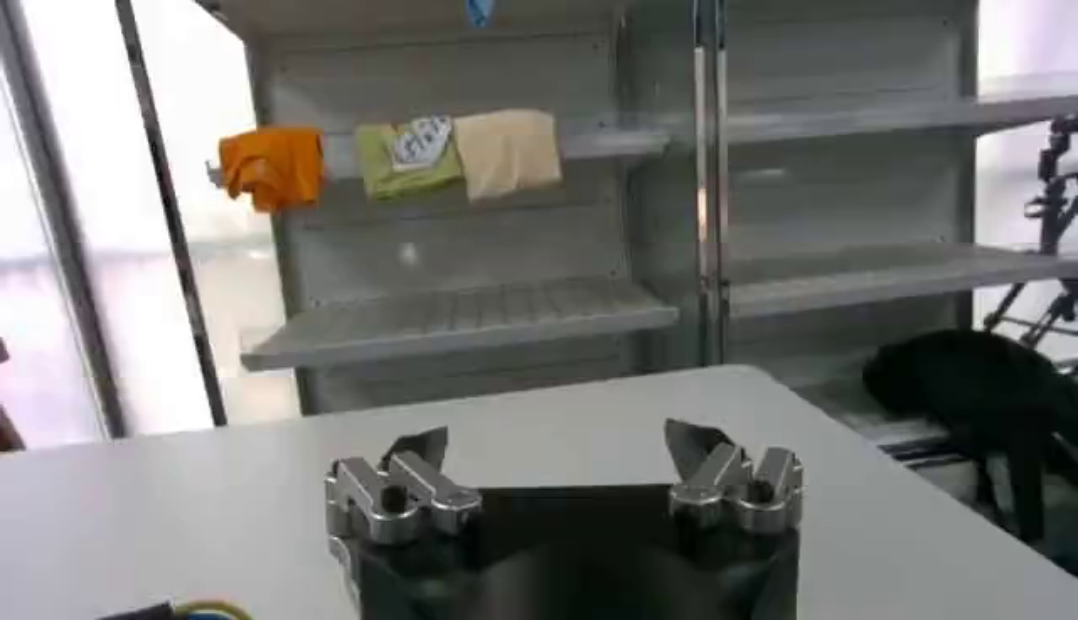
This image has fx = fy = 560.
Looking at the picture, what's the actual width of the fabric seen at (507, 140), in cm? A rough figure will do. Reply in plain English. The width across the fabric seen at (507, 140) works out to 18 centimetres.
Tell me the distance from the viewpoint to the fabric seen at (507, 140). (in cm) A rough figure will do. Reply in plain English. The distance from the camera to the fabric seen at (507, 140) is 108 centimetres.
